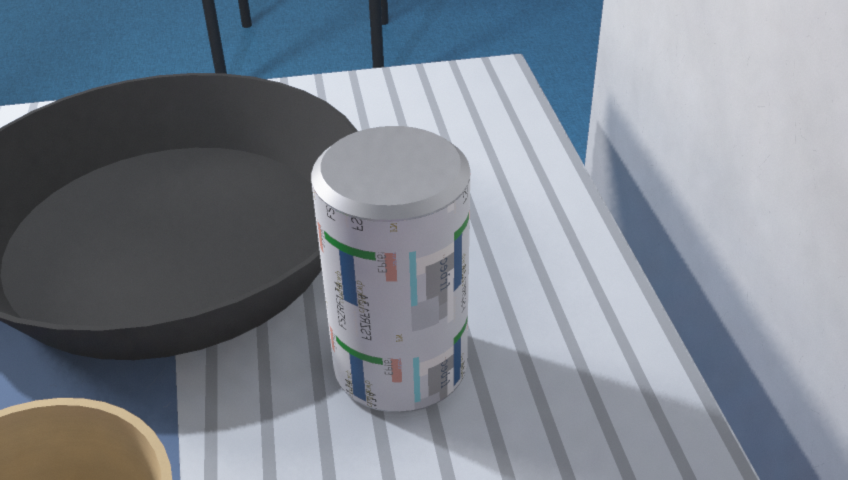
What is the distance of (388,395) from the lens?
41.3 centimetres

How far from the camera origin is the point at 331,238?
1.208ft

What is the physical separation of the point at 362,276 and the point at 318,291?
127 millimetres

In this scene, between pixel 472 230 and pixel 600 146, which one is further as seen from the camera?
pixel 600 146

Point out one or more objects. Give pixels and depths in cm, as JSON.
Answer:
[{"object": "can", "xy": [395, 264], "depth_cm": 36.3}]

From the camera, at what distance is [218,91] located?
0.592 meters

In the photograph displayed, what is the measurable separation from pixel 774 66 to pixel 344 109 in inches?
11.66

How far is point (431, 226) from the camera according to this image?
1.169ft

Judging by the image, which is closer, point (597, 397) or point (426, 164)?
point (426, 164)

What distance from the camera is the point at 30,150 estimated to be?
1.818ft

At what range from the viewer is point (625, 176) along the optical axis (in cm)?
70.1

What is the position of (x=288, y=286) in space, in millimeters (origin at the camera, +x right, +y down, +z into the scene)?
(-68, 23, 449)

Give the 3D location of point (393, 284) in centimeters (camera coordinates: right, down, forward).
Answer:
(-1.3, 1.8, 37.0)

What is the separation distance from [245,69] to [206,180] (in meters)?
1.810

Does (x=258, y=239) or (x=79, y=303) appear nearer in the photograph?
(x=79, y=303)

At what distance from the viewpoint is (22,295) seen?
48.8 cm

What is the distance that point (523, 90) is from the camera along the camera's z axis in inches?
25.91

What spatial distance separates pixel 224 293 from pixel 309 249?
56 millimetres
